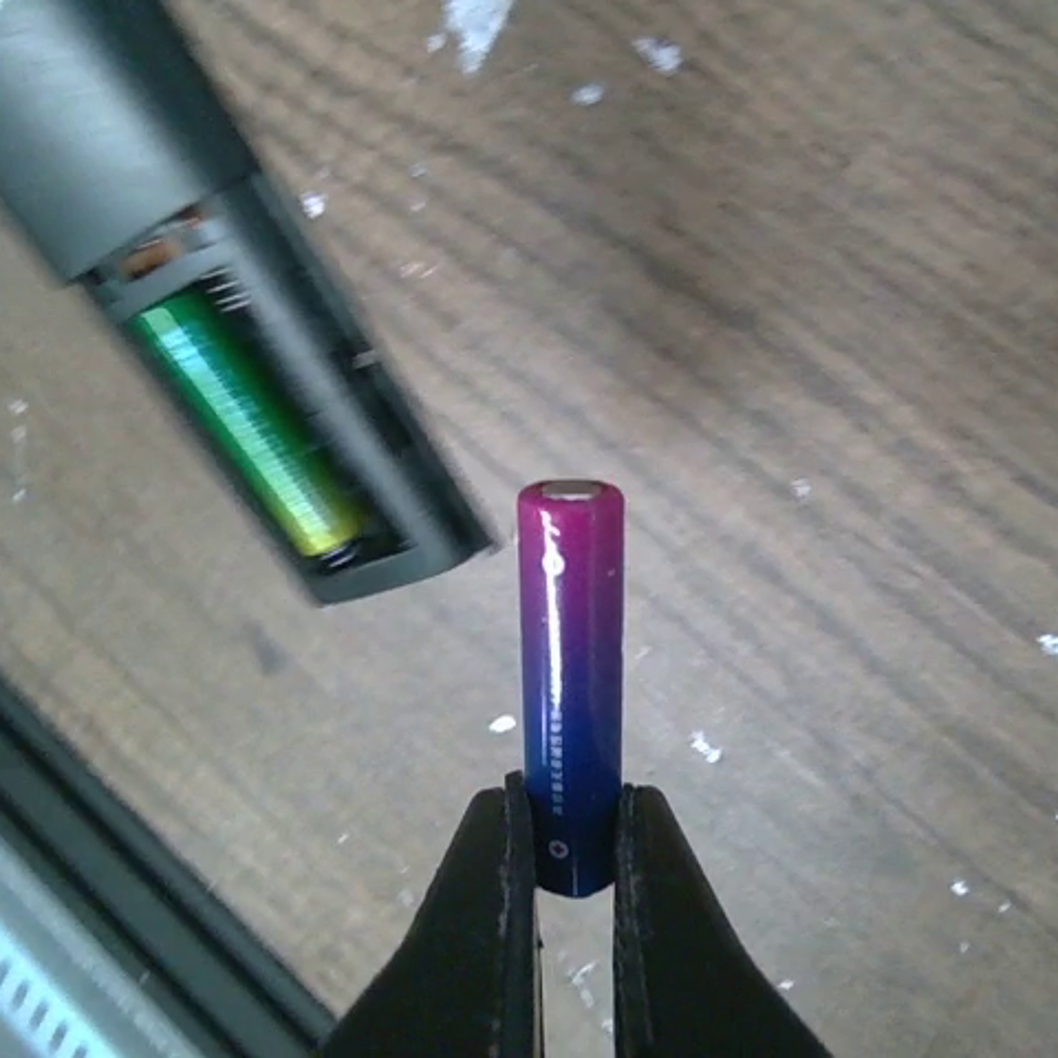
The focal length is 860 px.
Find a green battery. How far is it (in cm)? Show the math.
Location: (234, 395)
Endpoints: (163, 301), (354, 555)
Apparent size = √((354 - 163)² + (555 - 301)²) = 318 px
True size ≈ 4.4 cm
Distance from the camera = focal length × true size / apparent size = 860 × 4.4 / 318 = 11.9 cm
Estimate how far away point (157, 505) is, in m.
0.248
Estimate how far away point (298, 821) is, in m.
0.252
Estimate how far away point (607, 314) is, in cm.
18.7
